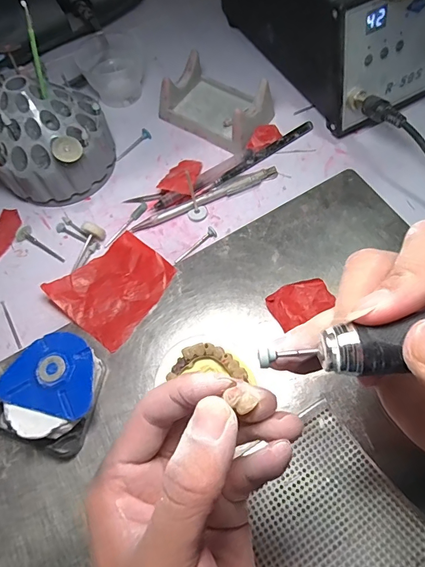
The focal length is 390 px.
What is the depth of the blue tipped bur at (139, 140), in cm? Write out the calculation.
Edge pixels: (146, 129), (117, 161)
Actual size ≈ 4.2 cm
Size in the image = sqrt((146 - 117)^2 + (161 - 129)^2) = 43 px
Distance from the camera = focal length * actual size / size in the image = 390 * 4.2 / 43 = 38.1 cm
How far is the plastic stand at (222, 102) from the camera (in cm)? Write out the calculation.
Edge pixels: (165, 78), (262, 125)
Actual size ≈ 10.5 cm
Size in the image = sqrt((262 - 165)^2 + (125 - 78)^2) = 108 px
Distance from the camera = focal length * actual size / size in the image = 390 * 10.5 / 108 = 37.9 cm
